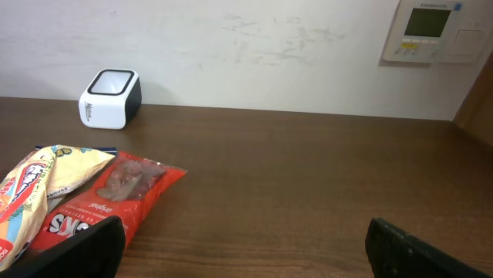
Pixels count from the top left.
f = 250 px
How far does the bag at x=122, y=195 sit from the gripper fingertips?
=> 0.253 m
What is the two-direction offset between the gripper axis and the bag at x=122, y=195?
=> 0.148 m left and 0.116 m down
